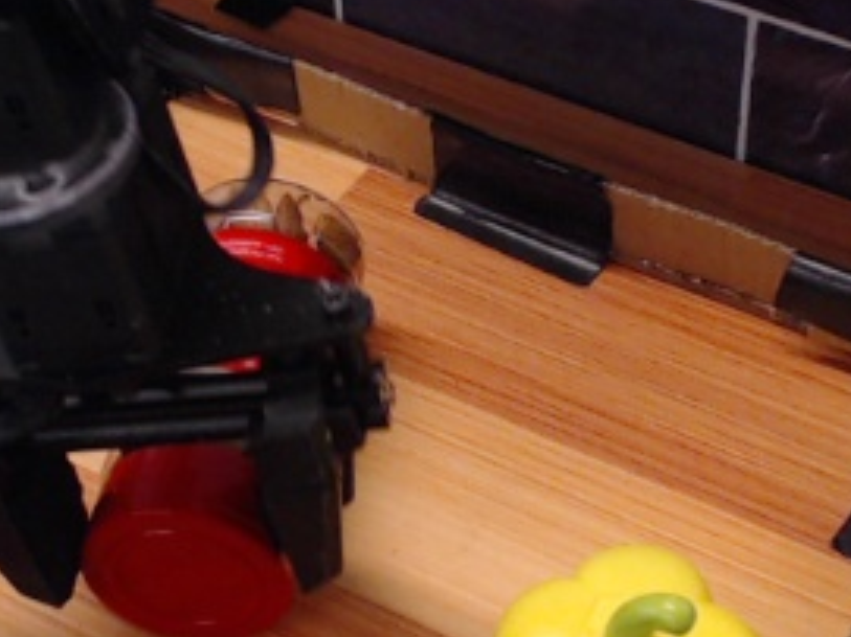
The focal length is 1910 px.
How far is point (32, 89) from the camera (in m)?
0.300
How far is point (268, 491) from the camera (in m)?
0.362
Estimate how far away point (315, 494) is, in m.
0.362
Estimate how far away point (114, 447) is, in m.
0.370
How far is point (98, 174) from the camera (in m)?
0.313
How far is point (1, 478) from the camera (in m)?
0.372
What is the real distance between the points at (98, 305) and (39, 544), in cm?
7.6
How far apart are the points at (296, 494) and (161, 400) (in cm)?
3.2
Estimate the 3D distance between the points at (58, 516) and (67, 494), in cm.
0.7
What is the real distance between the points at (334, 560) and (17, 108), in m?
0.119
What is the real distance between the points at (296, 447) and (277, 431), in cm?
0.5
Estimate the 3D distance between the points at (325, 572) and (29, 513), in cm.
6.1
